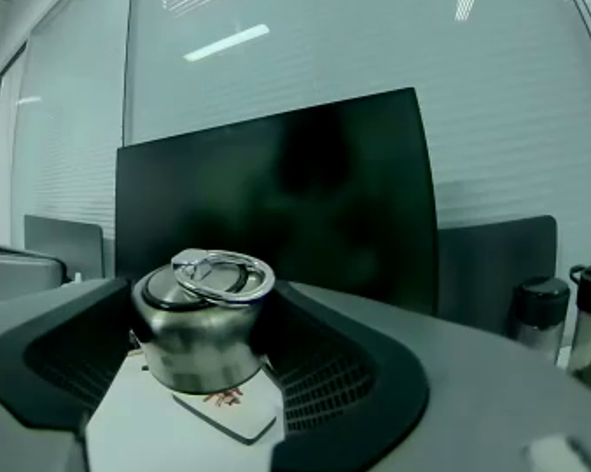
Prompt: I want to know how far the lid located at (170, 287) is from the camera.
Response: 8.7 cm.

Prompt: distance camera the spot at (126, 378)
Response: 41.6 cm.

Prompt: closer to camera: the spot at (187, 65) or the spot at (49, 131)?
Response: The spot at (187, 65).

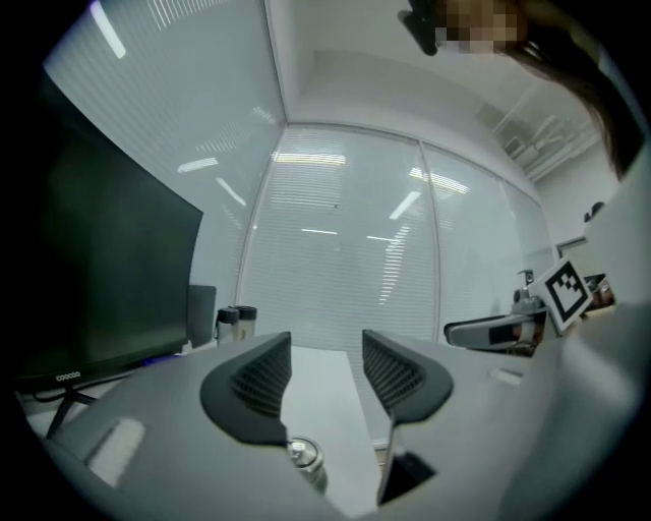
Prompt: I want to know how far the spot at (330, 201) is from the camera.
Response: 90.6 cm.

Prompt: distance camera the spot at (335, 255)
Response: 83.7 cm.

Prompt: closer to camera: the spot at (362, 164) or the spot at (382, 249)?
Response: The spot at (382, 249).

